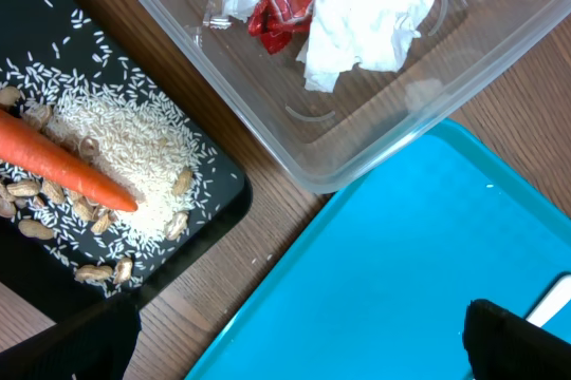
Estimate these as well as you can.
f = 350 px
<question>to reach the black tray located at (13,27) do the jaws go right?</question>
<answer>No</answer>
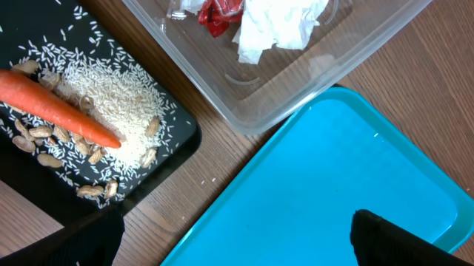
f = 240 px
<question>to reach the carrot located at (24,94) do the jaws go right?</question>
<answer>No</answer>
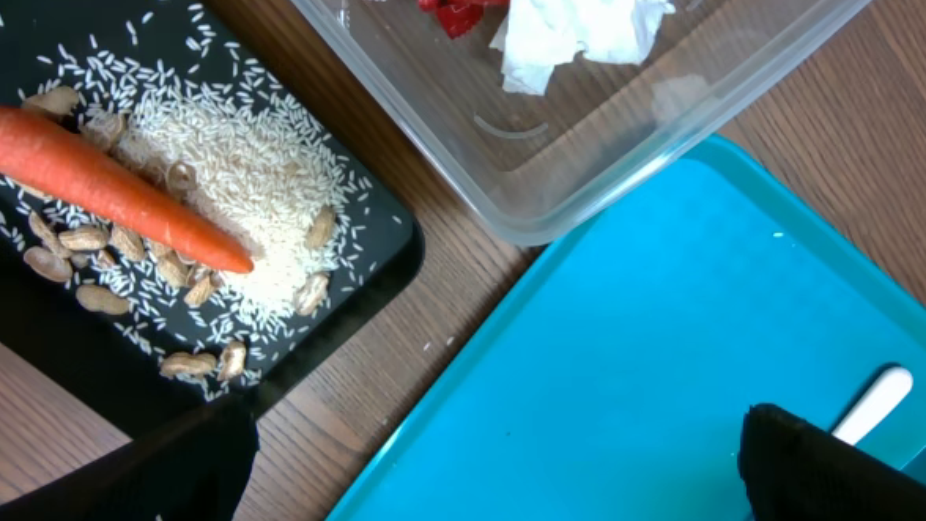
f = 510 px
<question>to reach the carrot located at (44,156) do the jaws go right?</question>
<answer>No</answer>
